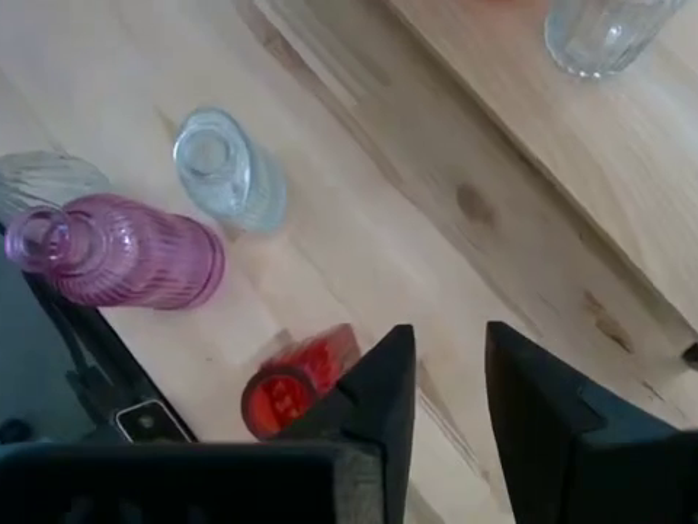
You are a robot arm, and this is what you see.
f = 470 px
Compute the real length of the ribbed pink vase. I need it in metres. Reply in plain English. Judging from the image, the ribbed pink vase is about 0.125 m long.
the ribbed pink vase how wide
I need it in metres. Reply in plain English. The ribbed pink vase is roughly 0.057 m across.
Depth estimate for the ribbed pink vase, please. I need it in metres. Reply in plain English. The ribbed pink vase appears at a camera distance of 0.240 m.
